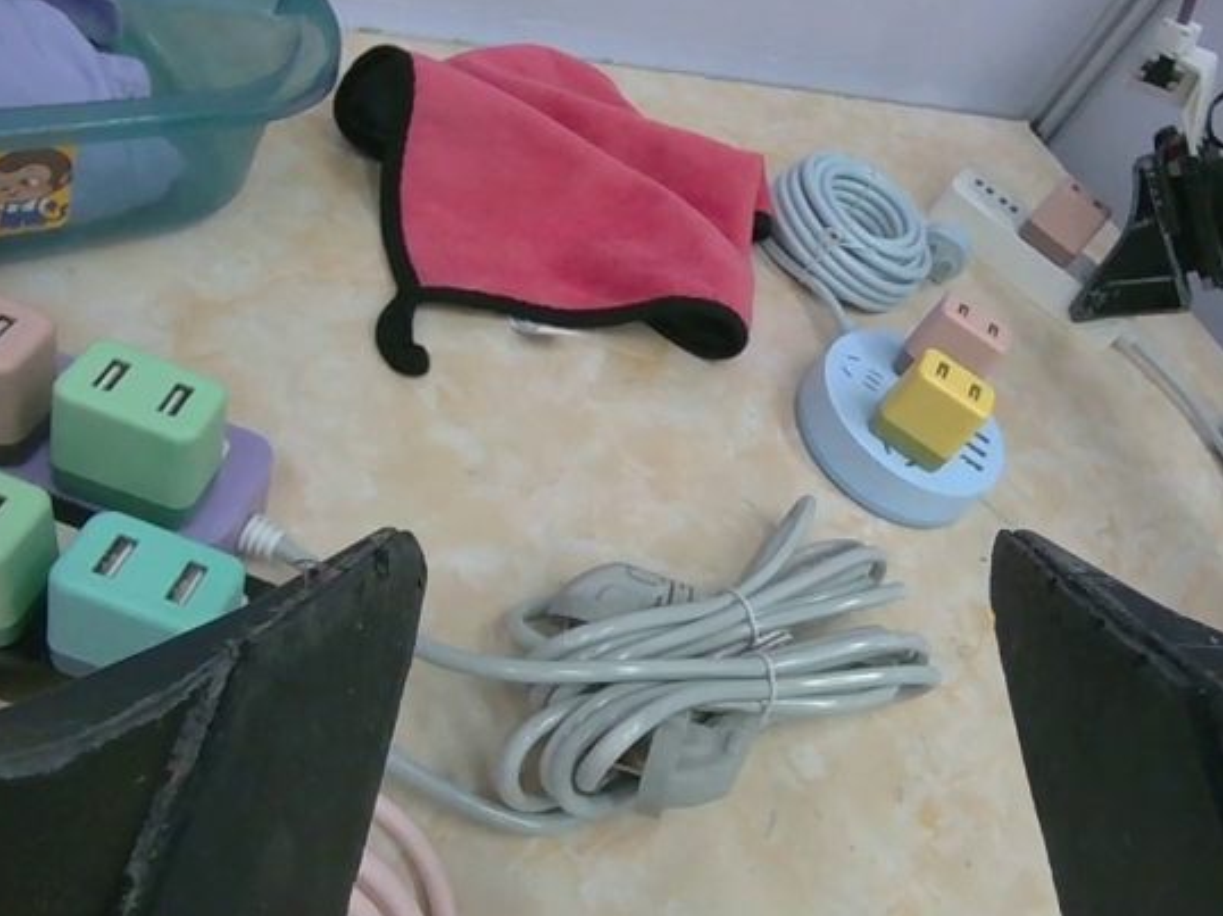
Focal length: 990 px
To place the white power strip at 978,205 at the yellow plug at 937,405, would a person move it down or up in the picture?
down

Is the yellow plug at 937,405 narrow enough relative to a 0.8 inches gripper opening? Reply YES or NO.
NO

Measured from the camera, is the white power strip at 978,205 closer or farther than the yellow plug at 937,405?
farther

